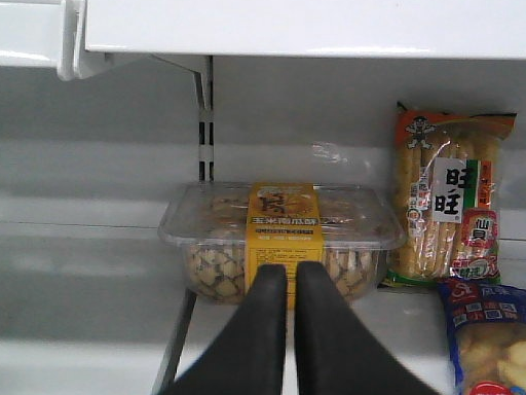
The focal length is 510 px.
Input: Please report the up or down distance, in the wrist camera image, between the gripper's pointing line and the blue snack bag seen at (516, 356). Roughly is fine. Answer in a sentence.
Output: Go 21 cm down.
Input: Exercise: find the lateral displacement from the fingertips to the blue snack bag seen at (516, 356). Roughly is fine. Tell me briefly.
Output: 19 cm to the right, more or less.
Input: After a 10 cm push forward along its pointing axis, is the end effector still shy of the blue snack bag seen at (516, 356)? Reply YES or NO.
Output: YES.
